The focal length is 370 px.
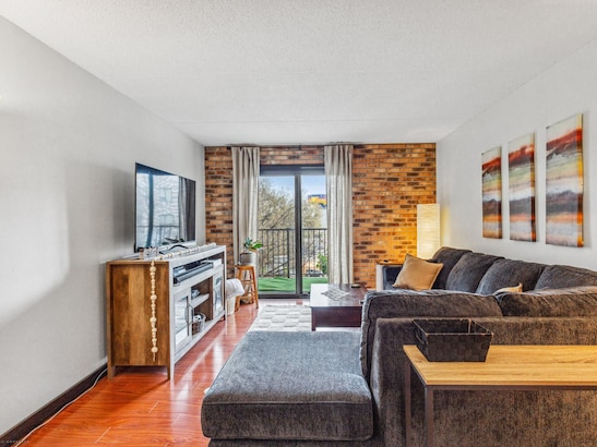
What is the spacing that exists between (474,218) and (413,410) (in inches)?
127

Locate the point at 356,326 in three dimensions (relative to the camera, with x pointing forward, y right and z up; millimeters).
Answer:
(3205, 501, -889)

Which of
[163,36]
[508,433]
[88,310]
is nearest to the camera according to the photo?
[508,433]

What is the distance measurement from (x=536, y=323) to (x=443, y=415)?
1.69ft

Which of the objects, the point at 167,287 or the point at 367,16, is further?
the point at 167,287

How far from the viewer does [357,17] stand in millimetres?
2071

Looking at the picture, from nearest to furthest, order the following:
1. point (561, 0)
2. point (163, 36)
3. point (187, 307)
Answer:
point (561, 0) → point (163, 36) → point (187, 307)

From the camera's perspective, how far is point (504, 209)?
11.2 ft

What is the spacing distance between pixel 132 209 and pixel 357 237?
315 centimetres

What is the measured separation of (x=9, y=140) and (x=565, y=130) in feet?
11.4

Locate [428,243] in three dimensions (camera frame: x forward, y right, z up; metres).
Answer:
(5.00, 1.76, -0.27)

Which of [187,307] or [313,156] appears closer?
[187,307]

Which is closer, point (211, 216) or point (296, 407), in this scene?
point (296, 407)

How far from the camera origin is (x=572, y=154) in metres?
2.43

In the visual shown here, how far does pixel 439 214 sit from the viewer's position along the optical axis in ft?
16.7

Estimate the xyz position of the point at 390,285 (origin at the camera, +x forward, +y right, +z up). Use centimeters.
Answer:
(433, 108, -72)

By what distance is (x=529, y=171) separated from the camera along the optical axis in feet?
9.60

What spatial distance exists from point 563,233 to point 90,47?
340 centimetres

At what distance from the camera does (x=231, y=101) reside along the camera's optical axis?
11.6 ft

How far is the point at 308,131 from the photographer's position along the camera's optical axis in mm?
4690

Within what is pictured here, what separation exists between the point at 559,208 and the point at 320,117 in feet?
7.94

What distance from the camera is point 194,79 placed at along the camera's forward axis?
2991 mm

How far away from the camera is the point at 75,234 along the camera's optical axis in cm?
272
